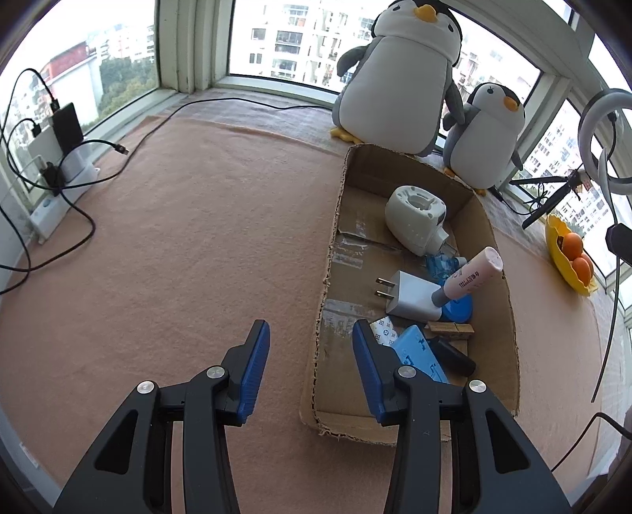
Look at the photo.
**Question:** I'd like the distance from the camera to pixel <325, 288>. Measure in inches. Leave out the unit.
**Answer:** 5.3

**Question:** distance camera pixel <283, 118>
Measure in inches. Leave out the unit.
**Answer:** 14.3

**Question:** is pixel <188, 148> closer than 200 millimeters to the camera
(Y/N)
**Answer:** N.

